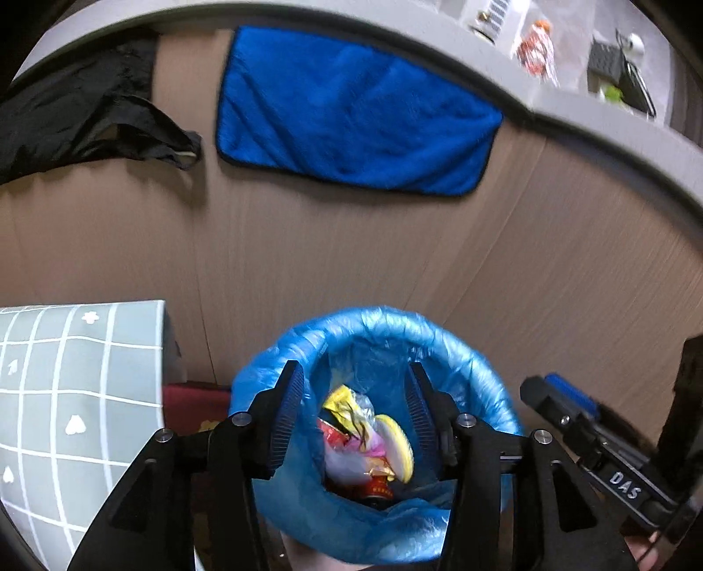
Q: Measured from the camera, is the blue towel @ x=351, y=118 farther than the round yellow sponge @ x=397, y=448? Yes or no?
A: no
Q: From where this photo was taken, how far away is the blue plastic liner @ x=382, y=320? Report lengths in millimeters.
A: It's roughly 263 mm from the lens.
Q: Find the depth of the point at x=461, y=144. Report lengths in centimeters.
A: It's about 28.6 cm away.
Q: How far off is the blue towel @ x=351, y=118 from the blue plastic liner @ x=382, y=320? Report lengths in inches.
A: They're about 8.7 in apart.
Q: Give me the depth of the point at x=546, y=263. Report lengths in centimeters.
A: Maybe 27.2 cm.
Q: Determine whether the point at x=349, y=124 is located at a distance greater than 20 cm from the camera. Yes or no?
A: yes
